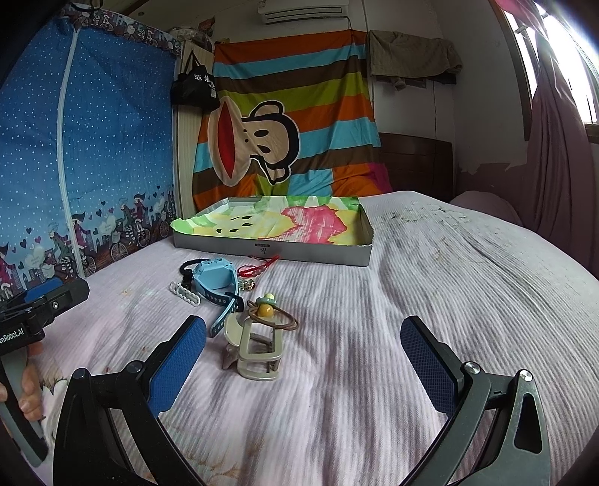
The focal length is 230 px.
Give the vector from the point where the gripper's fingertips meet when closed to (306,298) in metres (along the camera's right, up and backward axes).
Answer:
(0.005, -0.016, -0.130)

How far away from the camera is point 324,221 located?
49.5 centimetres

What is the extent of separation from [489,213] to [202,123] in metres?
1.83

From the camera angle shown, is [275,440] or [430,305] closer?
[275,440]

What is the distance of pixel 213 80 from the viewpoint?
1139mm

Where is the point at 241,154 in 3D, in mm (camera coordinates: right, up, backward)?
(-394, 648, -1389)

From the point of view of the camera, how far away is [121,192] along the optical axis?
765 millimetres

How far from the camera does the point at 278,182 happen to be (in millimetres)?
1438

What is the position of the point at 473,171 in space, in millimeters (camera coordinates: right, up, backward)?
(1217, 569, -1216)

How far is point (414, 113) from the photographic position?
1.40m

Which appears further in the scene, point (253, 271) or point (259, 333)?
point (253, 271)

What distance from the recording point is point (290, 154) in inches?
58.98

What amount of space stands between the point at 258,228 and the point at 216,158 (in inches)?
46.74

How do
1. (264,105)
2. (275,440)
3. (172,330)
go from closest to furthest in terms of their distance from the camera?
(275,440), (172,330), (264,105)

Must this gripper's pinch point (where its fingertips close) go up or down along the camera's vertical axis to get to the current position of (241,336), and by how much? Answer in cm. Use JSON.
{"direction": "down", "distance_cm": 3.5}

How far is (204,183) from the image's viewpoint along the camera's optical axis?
1.41 metres

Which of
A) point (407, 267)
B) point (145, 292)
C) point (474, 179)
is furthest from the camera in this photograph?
point (474, 179)

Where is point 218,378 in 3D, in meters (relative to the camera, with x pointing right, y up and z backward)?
(-0.067, -0.104, -0.159)

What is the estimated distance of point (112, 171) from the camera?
70.3cm

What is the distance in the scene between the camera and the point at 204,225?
1.523 feet

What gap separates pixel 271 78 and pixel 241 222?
1.56m

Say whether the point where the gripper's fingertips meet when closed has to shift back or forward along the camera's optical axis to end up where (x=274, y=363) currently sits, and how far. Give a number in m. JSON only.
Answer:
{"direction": "forward", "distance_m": 0.047}

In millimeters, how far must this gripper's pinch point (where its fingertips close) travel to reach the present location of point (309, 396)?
79

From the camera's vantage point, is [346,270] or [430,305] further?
[346,270]

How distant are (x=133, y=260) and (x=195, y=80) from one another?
4.226 feet

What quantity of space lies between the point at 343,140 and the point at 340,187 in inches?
15.30

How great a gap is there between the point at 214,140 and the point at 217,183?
0.33 metres
